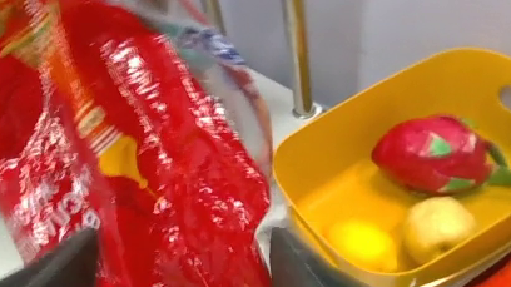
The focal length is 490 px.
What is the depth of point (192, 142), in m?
0.149
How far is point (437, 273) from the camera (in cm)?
44.7
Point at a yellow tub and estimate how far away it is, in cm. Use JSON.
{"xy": [328, 178], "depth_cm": 61.7}
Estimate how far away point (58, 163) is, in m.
0.168
